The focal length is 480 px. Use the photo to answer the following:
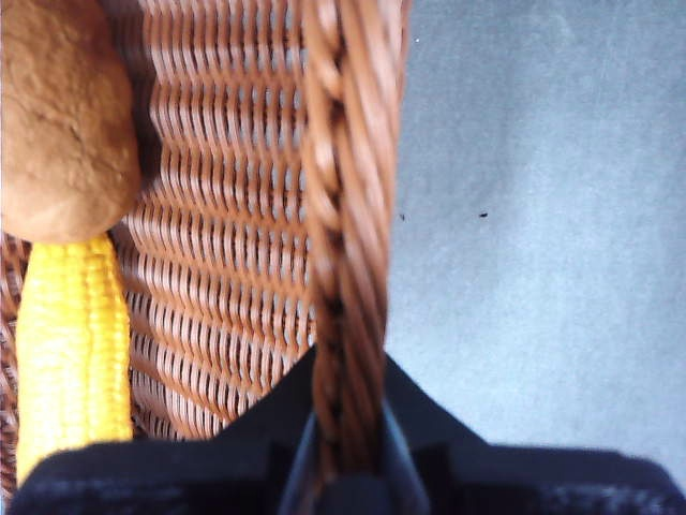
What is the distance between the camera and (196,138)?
18.6 cm

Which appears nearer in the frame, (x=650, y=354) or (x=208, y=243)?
(x=208, y=243)

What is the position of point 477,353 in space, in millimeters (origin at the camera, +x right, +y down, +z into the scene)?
(87, 68, 336)

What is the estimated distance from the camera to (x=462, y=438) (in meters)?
0.083

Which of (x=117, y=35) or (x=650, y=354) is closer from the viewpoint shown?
(x=117, y=35)

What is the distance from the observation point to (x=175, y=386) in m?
0.208

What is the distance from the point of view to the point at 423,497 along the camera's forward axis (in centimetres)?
6.3

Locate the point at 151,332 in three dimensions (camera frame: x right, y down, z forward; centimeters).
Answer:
(-8.7, 3.3, 21.1)

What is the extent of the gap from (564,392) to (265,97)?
284 mm

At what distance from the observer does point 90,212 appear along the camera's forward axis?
18.1 centimetres

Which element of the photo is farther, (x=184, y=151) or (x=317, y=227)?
(x=184, y=151)

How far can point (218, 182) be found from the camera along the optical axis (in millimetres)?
184

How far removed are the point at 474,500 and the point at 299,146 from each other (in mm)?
134

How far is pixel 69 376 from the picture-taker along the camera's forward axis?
0.645 ft

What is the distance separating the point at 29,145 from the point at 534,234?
282 millimetres

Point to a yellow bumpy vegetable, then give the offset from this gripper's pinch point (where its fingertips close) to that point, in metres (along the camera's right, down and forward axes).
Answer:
(70, 355), offset (-0.114, 0.014, 0.063)

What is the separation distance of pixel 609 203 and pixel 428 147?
12.4 cm

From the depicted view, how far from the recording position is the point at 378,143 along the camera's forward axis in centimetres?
8.4

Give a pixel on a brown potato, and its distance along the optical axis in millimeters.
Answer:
[58,118], 172 millimeters
